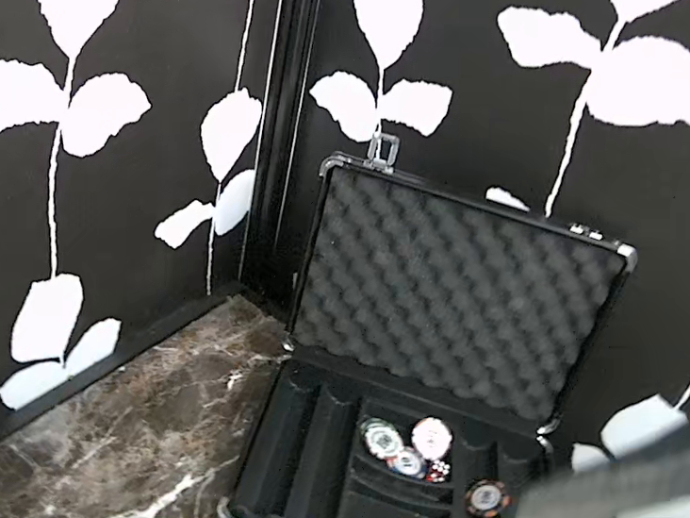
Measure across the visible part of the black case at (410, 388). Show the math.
Actual size: about 28.9 cm
Endpoints: (290, 351), (548, 432)
Size in pixels = sqrt((548 - 290)^2 + (432 - 351)^2) = 270 px
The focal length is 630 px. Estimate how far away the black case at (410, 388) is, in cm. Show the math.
Depth = focal length * actual size / size in pixels = 630 * 28.9 / 270 = 67.4 cm
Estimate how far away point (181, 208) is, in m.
0.711
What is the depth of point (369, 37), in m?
0.685
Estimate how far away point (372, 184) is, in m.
0.610
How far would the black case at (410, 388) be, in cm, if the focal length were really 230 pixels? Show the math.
Depth = focal length * actual size / size in pixels = 230 * 28.9 / 270 = 24.6 cm
